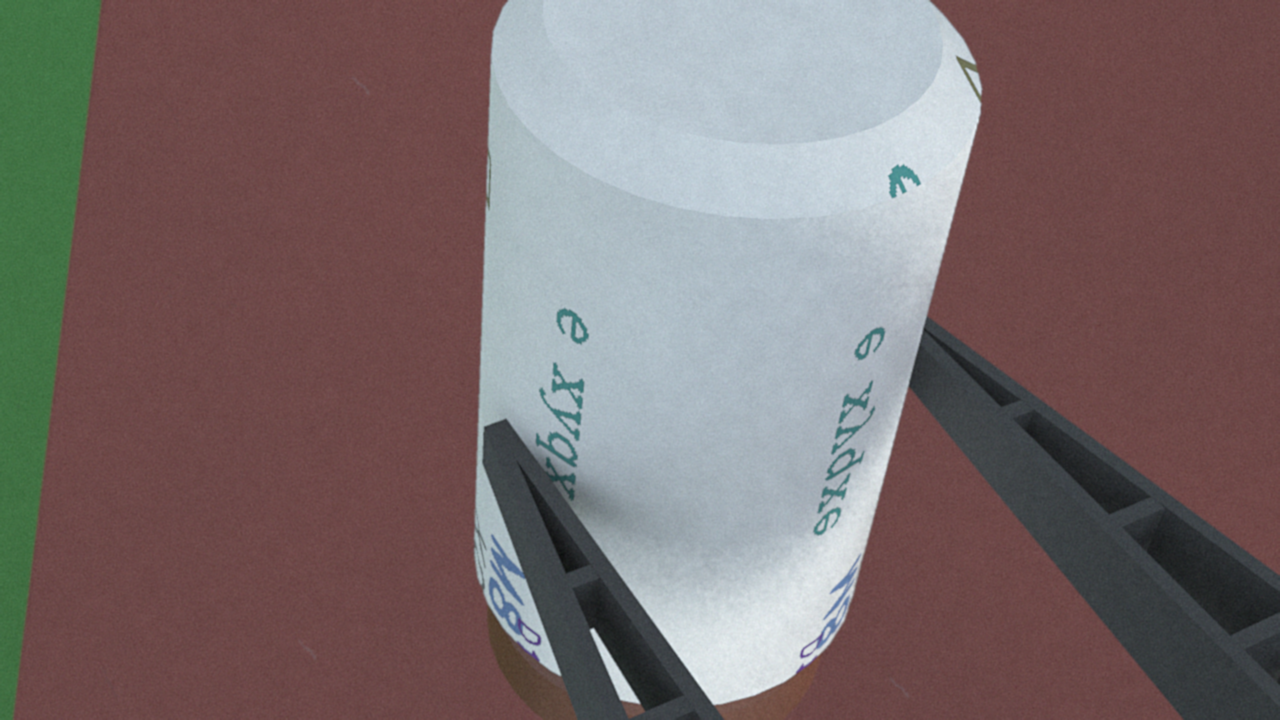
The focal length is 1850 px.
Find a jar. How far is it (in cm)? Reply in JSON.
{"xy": [711, 308], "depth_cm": 22.0}
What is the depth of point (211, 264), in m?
0.57
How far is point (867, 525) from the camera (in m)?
0.27
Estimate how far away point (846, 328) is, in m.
0.23
